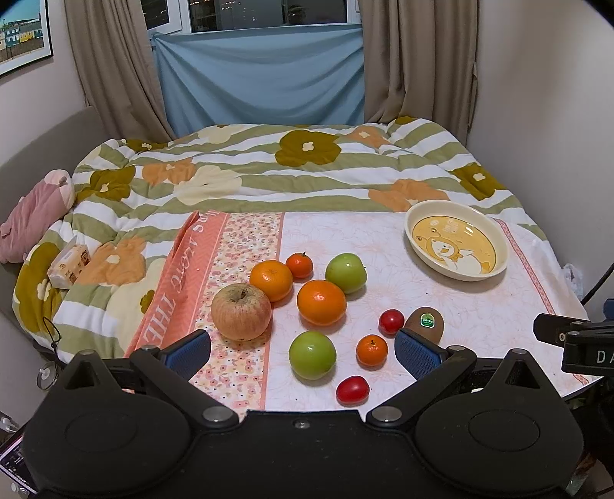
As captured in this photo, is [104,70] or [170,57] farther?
[170,57]

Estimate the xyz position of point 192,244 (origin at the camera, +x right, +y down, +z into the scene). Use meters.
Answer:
(-0.192, -0.041, 0.475)

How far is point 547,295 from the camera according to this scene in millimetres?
364

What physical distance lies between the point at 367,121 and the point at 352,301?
1332 millimetres

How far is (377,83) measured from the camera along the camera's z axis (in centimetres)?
117.5

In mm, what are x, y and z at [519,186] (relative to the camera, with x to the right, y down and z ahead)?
(998, -373, 1000)

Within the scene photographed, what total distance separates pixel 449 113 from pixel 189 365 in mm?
1730

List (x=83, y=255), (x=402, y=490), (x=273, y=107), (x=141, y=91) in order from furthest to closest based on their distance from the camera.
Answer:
(x=273, y=107) > (x=141, y=91) > (x=83, y=255) > (x=402, y=490)

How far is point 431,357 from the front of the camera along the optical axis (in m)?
0.10

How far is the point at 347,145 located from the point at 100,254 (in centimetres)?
95.0

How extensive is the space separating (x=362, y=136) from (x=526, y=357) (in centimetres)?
128.2

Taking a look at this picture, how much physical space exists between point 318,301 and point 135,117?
1595mm

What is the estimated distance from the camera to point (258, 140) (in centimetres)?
113.8

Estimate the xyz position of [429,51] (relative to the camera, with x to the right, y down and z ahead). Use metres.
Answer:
(0.612, -1.041, 0.983)

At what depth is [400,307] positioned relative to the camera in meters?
0.38

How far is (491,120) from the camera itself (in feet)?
3.54

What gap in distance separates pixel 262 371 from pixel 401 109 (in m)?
1.35

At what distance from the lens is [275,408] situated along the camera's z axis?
0.29 m

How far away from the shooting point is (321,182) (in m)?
0.93

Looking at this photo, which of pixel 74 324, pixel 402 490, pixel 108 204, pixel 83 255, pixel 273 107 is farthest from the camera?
pixel 273 107

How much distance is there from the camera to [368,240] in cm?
47.4

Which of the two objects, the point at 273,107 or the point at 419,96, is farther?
the point at 273,107
